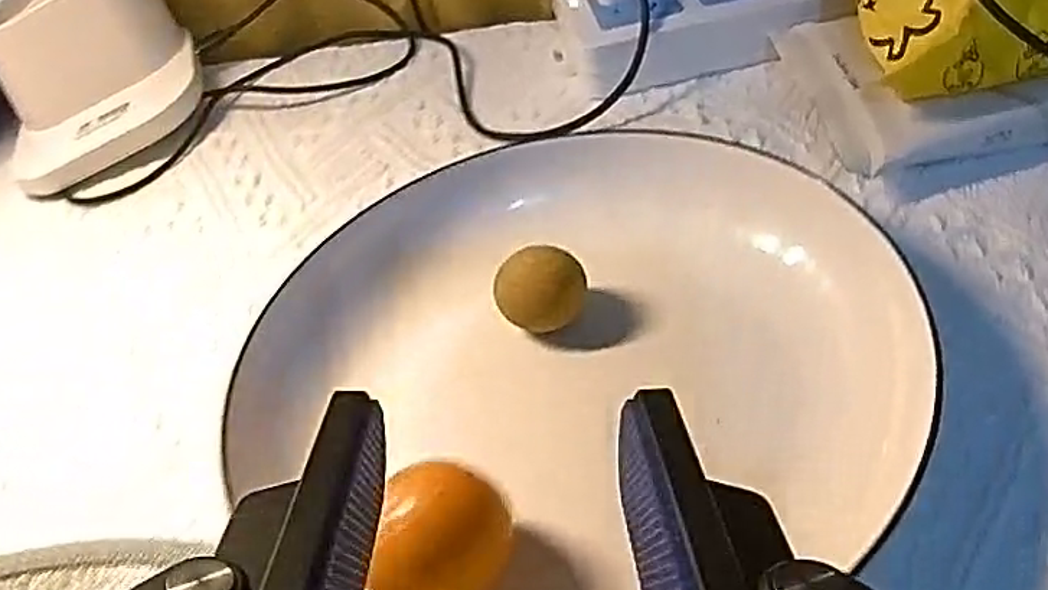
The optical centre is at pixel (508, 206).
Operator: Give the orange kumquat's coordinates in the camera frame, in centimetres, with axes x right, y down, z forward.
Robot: [-1.2, 7.3, 17.1]
